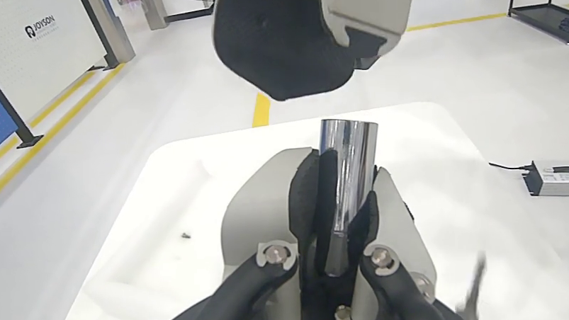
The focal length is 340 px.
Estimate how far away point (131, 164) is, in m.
1.912
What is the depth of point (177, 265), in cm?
43.4
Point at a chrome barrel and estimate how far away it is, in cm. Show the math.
Position in the image: (346, 180)
Endpoints: (338, 276), (349, 120)
Apparent size = √((349 - 338)² + (276 - 120)²) = 156 px
Actual size ≈ 4.9 cm
Depth = focal length · actual size / apparent size = 340 · 4.9 / 156 = 10.7 cm
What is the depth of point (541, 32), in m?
2.483
